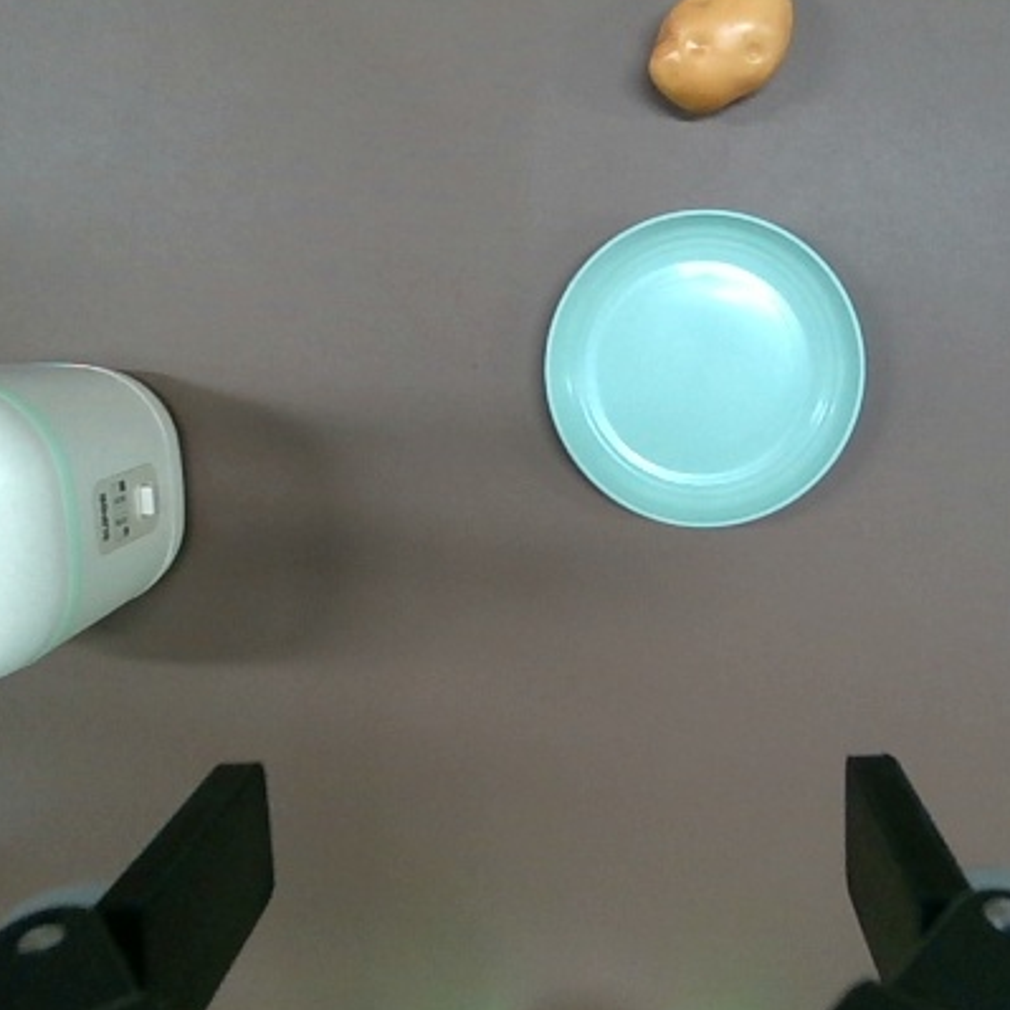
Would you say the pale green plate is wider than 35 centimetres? no
